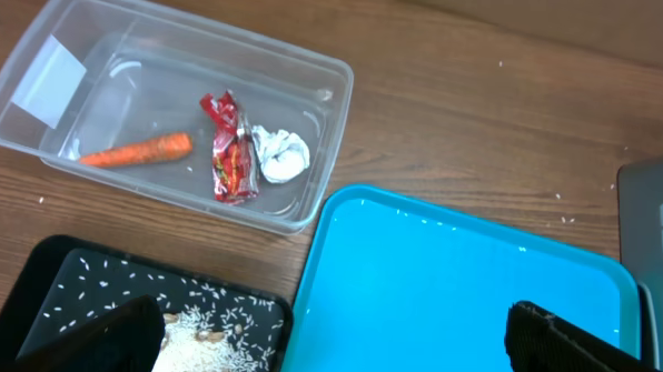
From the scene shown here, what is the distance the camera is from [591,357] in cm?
6.5

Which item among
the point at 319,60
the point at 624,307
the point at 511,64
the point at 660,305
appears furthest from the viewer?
the point at 511,64

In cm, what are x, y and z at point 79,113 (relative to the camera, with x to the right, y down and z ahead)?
(-30.1, -8.6, 43.0)

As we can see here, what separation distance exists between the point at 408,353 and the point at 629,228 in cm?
34.2

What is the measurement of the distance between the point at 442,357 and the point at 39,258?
444 millimetres

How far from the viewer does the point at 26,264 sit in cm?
35.7

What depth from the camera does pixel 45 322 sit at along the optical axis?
374 mm

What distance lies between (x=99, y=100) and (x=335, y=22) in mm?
326

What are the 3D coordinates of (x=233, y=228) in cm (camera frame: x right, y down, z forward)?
(-11.6, 5.0, 42.6)

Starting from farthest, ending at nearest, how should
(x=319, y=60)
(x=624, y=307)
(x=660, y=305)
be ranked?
(x=624, y=307) → (x=660, y=305) → (x=319, y=60)

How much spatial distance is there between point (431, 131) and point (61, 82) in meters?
0.44

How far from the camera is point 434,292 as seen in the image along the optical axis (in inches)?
16.89

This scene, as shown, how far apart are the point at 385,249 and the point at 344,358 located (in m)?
0.13

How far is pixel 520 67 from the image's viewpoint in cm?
53.5

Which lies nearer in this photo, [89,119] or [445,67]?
[89,119]

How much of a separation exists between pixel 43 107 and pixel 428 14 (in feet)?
1.67

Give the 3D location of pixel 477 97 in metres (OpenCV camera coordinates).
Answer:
(0.209, -0.127, 0.513)

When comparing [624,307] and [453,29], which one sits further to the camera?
[453,29]

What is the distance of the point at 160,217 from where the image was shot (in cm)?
42.0

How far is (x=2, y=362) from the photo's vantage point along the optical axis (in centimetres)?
35.7

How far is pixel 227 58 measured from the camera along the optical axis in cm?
42.1

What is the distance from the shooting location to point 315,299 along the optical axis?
0.41 metres
